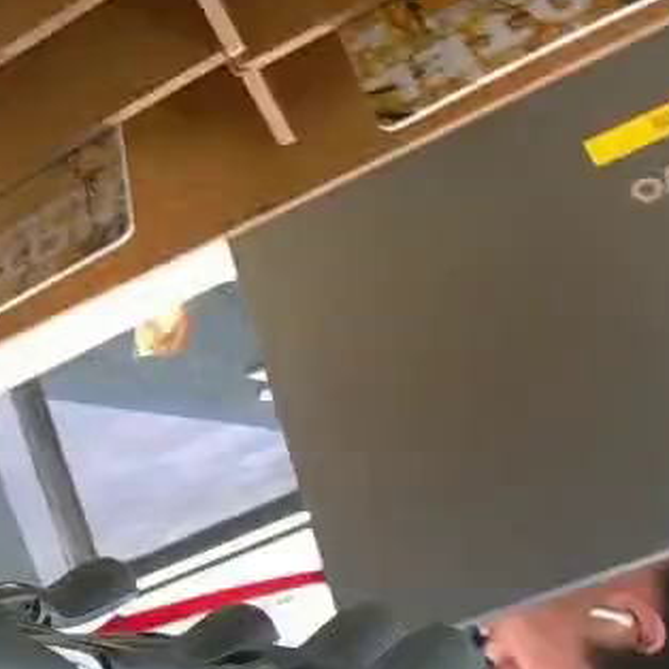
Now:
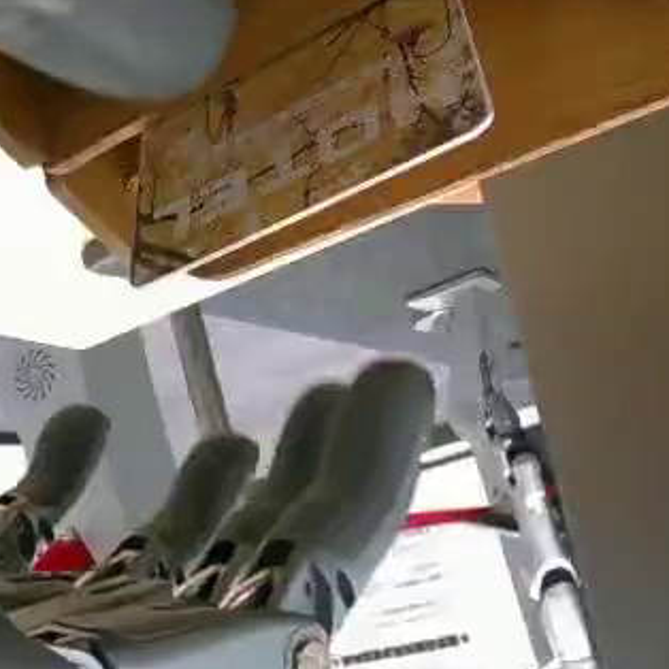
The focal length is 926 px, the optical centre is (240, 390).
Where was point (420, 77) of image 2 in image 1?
[95, 203]
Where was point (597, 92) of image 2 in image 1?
[236, 204]
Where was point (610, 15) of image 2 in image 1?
[241, 151]
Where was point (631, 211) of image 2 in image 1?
[349, 280]
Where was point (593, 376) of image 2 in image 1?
[326, 412]
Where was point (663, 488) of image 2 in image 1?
[381, 496]
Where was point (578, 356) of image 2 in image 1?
[315, 398]
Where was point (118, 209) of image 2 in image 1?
out of view
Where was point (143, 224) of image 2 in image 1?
out of view
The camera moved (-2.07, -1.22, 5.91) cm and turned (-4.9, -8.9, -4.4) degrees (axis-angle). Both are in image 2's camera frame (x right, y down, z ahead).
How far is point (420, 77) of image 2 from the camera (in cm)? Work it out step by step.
Same point in image 1: (95, 203)
Lens distortion: small
Without the rotation = (95, 203) rotated by (4.9, 8.9, 4.4) degrees = (256, 116)
Parallax in x = 256 - 420 = -164 px
Pixels from centre = 256 - 240 = 16 px
Depth = (focal length × move right - pixels from centre × move ahead) / parallax = (926 × (-2.07) - 16 × 5.91) / (-164) = (-1916.82 - 94.56) / (-164) = -2011.38 / (-164) = 12.3 cm
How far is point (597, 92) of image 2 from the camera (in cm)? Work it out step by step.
Same point in image 1: (236, 204)
Lens distortion: small
Without the rotation = (236, 204) rotated by (4.9, 8.9, 4.4) degrees = (400, 123)
Parallax in x = 400 - 597 = -197 px
Pixels from centre = 400 - 240 = 160 px
Depth = (focal length × move right - pixels from centre × move ahead) / parallax = (926 × (-2.07) - 160 × 5.91) / (-197) = (-1916.82 - 945.6) / (-197) = -2862.42 / (-197) = 14.5 cm
